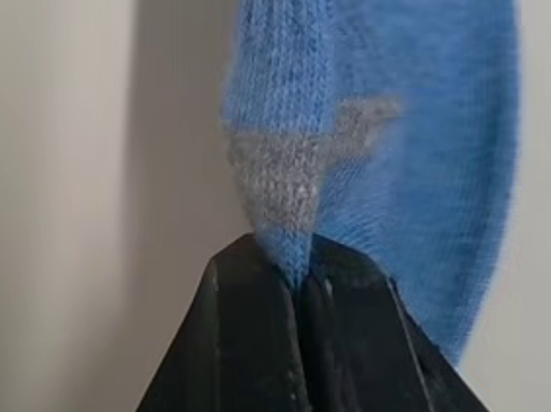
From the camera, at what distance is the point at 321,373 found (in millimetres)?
69

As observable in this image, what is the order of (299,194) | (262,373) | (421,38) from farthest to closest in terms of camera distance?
(421,38), (299,194), (262,373)

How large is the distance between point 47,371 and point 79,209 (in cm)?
2.3

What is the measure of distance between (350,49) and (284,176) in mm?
33

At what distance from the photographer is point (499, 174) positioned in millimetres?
125

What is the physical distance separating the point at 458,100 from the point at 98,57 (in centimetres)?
5.7

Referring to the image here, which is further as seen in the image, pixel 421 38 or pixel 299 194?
pixel 421 38

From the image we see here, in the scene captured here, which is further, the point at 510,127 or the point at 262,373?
the point at 510,127

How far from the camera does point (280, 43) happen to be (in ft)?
0.311

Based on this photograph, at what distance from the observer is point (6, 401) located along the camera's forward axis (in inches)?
3.98

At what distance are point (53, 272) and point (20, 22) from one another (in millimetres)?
40

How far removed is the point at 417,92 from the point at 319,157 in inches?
1.35

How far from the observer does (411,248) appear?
4.54 inches

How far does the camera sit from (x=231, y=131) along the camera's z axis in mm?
95

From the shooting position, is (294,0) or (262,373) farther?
(294,0)

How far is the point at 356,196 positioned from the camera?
0.355 feet

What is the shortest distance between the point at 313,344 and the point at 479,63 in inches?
2.88

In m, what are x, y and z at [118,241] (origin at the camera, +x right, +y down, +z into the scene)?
(-0.023, 0.005, 0.111)

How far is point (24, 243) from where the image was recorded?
107mm

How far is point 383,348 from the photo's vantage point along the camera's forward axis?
70mm

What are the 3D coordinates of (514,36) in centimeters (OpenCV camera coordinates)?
(4.2, -3.0, 13.8)

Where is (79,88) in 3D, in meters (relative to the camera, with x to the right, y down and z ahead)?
(-0.030, -0.018, 0.115)

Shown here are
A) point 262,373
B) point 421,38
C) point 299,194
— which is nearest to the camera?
point 262,373
